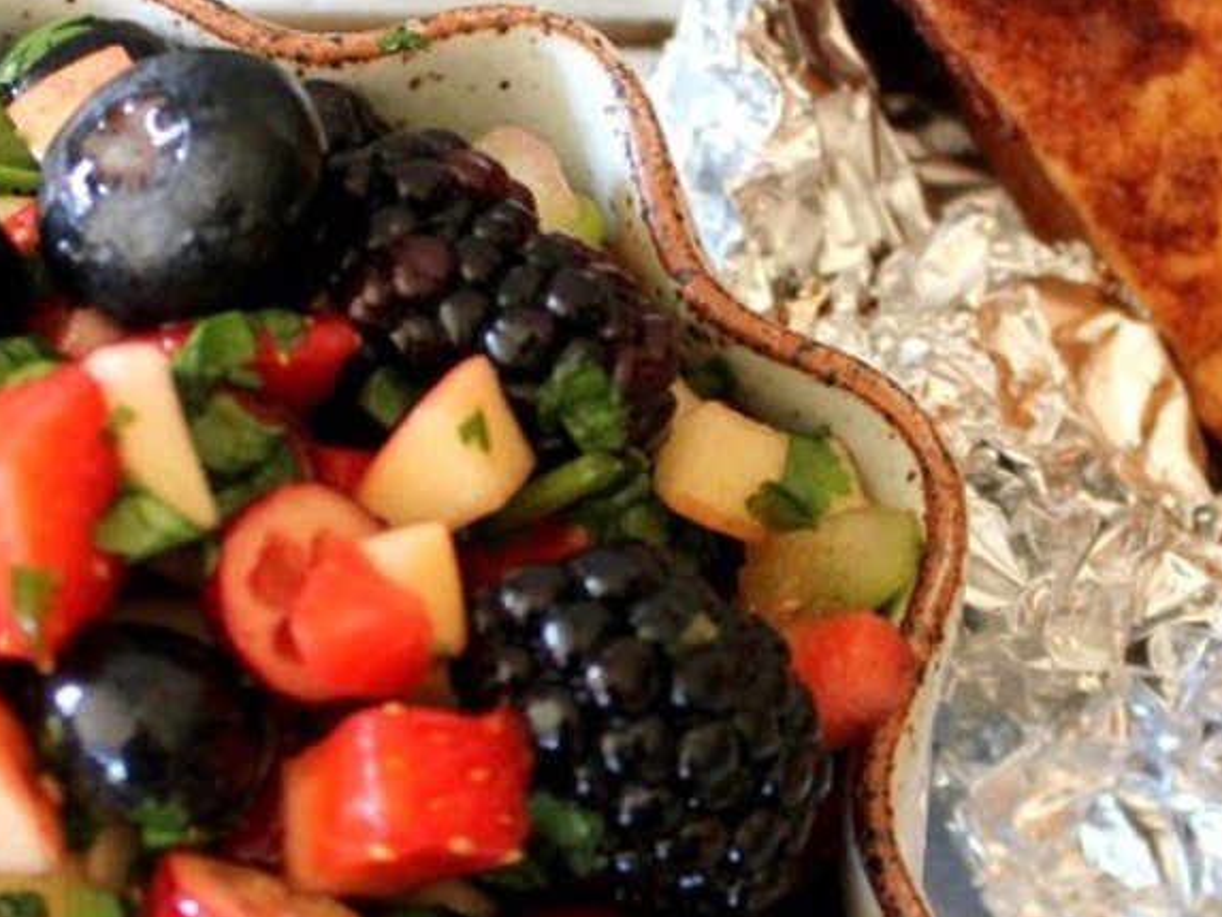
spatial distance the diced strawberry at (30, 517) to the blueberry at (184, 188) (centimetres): 2
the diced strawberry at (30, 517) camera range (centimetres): 24
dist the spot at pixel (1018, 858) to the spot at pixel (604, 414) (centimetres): 7
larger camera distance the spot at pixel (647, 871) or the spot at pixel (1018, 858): spot at pixel (1018, 858)
